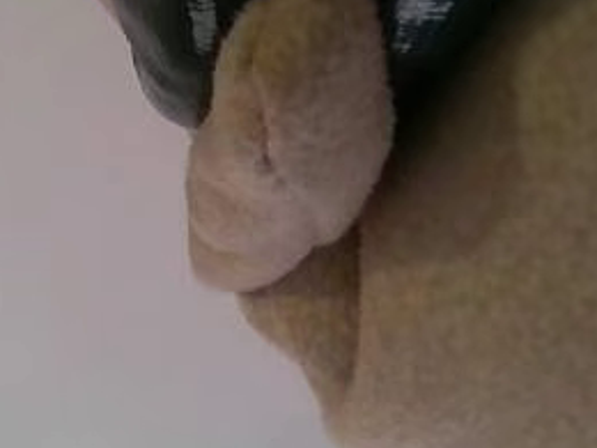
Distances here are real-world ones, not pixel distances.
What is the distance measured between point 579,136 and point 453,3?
0.049 ft

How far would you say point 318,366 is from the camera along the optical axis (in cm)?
10.2

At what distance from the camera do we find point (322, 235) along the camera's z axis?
8.4 cm

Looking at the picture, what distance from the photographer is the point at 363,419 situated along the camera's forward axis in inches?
4.01

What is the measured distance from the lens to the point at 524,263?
7.9 centimetres

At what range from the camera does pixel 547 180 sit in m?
0.075

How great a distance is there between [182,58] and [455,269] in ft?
0.106

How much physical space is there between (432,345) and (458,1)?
0.120 feet

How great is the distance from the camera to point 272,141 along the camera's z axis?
6.7 centimetres

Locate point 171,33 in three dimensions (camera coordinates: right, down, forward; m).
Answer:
(-0.009, -0.014, 0.066)

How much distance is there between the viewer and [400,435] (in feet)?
0.325

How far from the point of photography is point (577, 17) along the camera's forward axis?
6.9 centimetres

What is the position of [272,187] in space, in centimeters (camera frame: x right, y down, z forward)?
(-0.2, -0.3, 7.2)

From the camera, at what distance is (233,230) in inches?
3.22

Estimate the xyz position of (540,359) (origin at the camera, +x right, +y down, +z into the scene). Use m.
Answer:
(0.020, 0.011, 0.083)
